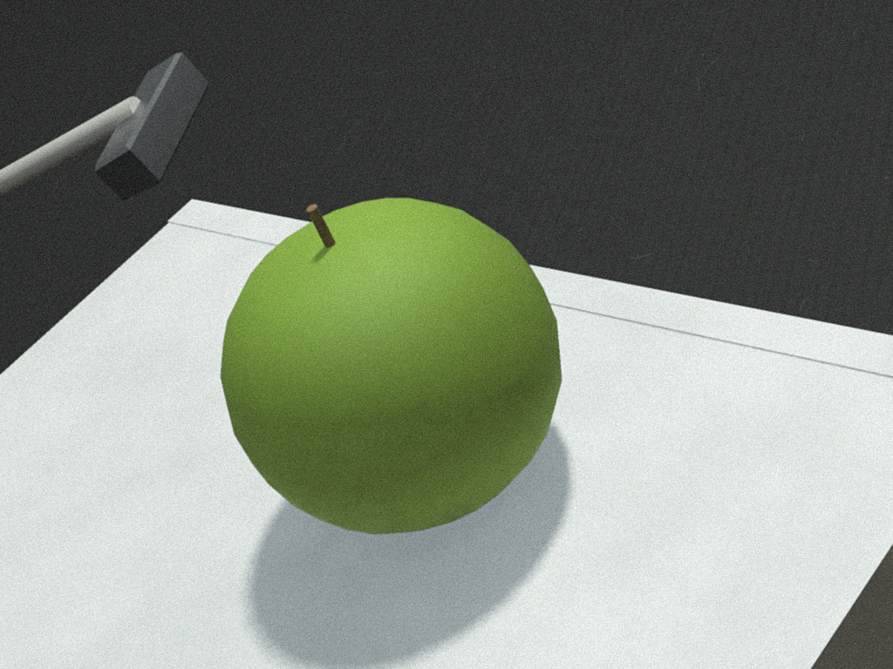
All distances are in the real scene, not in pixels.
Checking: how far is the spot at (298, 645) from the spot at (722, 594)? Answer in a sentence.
The spot at (298, 645) and the spot at (722, 594) are 3.9 inches apart.
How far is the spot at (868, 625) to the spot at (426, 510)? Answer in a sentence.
The distance of the spot at (868, 625) from the spot at (426, 510) is about 3.8 inches.
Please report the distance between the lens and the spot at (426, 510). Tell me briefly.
The depth of the spot at (426, 510) is 13.7 inches.
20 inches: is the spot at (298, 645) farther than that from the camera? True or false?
False
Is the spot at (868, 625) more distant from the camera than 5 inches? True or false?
True
